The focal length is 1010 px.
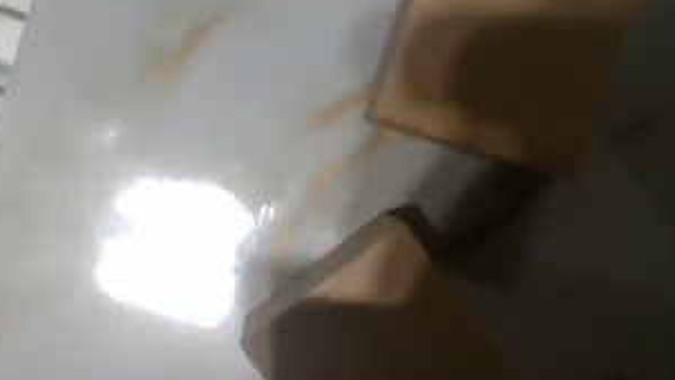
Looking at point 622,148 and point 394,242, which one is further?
point 622,148

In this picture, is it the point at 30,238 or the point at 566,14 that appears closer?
the point at 566,14

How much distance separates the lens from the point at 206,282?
35.1cm

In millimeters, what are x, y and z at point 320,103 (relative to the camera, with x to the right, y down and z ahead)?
(-6, -30, 350)

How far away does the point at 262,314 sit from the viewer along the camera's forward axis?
0.322m

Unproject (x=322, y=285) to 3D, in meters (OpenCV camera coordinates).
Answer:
(-0.004, 0.028, 0.295)

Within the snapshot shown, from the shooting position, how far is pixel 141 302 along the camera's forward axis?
350 millimetres

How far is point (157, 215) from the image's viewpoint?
349 millimetres

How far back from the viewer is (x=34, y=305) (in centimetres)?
34.8

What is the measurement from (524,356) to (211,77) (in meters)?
0.145

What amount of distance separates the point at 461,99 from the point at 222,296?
11.4 centimetres

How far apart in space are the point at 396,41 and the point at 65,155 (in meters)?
0.125

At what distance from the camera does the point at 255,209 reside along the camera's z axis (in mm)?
350

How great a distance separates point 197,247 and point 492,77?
0.121 meters

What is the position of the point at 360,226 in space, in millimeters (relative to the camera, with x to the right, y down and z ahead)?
(8, 13, 348)

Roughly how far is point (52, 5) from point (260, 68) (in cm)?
7.5

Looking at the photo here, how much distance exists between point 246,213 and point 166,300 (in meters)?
0.042

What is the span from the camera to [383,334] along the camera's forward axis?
0.296 meters

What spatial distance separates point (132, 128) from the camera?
0.347 meters

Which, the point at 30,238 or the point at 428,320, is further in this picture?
the point at 30,238

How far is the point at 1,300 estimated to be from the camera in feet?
1.140
